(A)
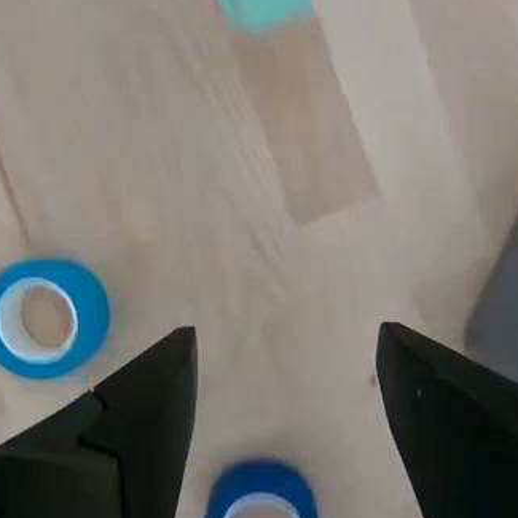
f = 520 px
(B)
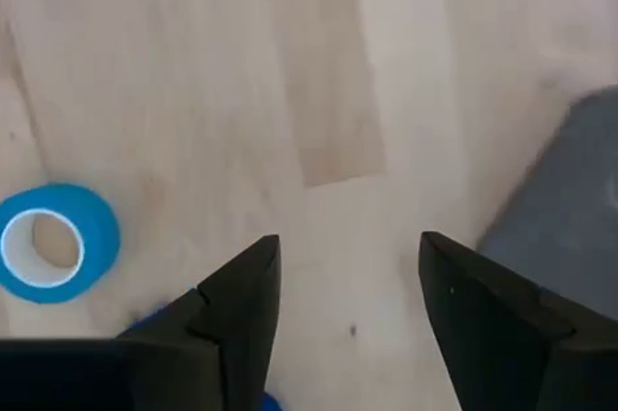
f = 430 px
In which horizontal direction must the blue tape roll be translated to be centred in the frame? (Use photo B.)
Right.
